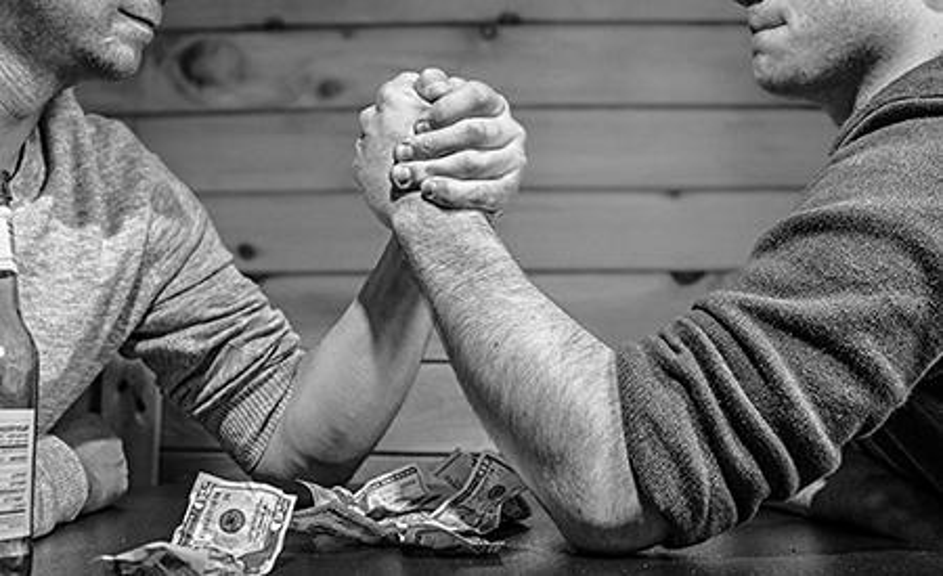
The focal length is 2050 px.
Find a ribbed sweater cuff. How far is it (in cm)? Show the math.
Location: (57, 484)
Endpoints: (51, 530), (59, 440)
Size in pixels = √((59 − 51)² + (530 − 440)²) = 90 px
Actual size ≈ 7.5 cm
Depth = focal length × actual size ÷ size in pixels = 2050 × 7.5 ÷ 90 = 170.8 cm
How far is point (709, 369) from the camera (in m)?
1.386
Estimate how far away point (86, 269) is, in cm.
180.9
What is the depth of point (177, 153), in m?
2.375
